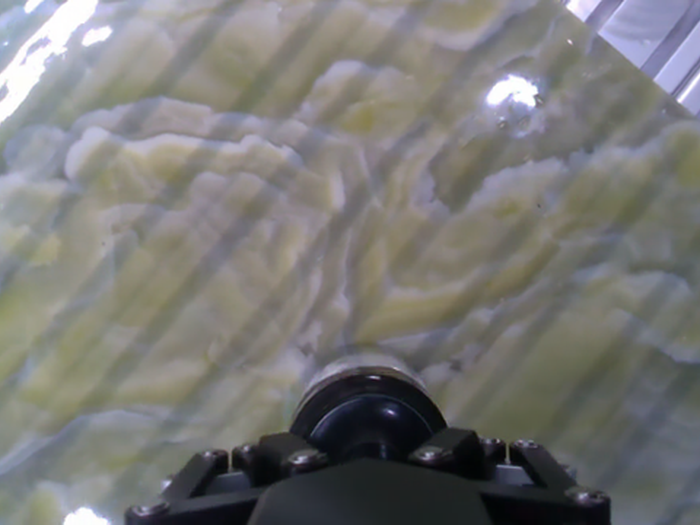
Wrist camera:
[request] Does the point at (375, 413) lie farther from the camera than the point at (50, 378)?
[reply] no
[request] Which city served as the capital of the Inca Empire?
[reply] Cusco
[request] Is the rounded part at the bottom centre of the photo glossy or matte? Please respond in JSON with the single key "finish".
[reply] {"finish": "glossy"}
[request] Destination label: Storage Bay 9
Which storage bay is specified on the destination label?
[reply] Storage Bay 9
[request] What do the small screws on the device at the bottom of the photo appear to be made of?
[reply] The screws appear to be made of metal.
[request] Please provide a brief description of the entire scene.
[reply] A shiny surface with an irregular pattern of pale yellow-green and whitish patches, crossed by diagonal bands, fills most of the view. A black mechanical device with a rounded centre and visible screws appears at the bottom edge. A pale, ridged surface is visible in the upper right corner.
